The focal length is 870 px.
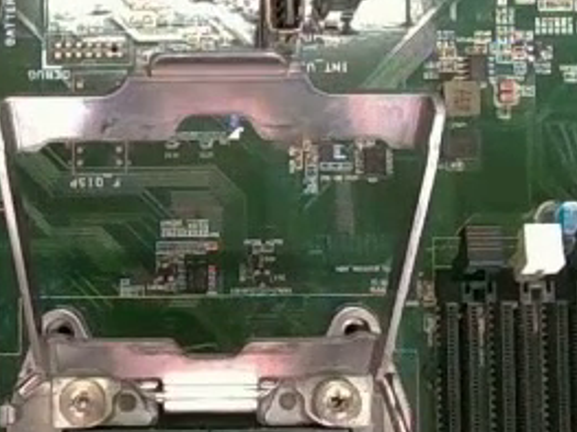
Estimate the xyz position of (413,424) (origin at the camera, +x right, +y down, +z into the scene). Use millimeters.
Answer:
(23, 39, 166)

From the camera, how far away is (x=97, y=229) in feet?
0.537

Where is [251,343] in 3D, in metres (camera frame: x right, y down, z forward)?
(-0.007, 0.024, 0.162)

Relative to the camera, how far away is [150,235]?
6.49 inches

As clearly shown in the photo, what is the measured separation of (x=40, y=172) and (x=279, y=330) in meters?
0.055

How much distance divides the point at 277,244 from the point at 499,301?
42 mm

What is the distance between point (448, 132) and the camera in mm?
172

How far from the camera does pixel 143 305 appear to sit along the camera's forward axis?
16.3 cm

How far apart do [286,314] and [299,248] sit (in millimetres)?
13

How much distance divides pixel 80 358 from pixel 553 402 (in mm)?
88

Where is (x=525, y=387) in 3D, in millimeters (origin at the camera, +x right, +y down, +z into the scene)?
(43, 32, 168)

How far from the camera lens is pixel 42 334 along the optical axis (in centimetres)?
15.9

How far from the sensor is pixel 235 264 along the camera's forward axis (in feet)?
0.545

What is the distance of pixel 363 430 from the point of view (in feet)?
0.536

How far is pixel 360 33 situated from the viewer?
0.174 metres

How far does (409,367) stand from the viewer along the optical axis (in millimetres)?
168
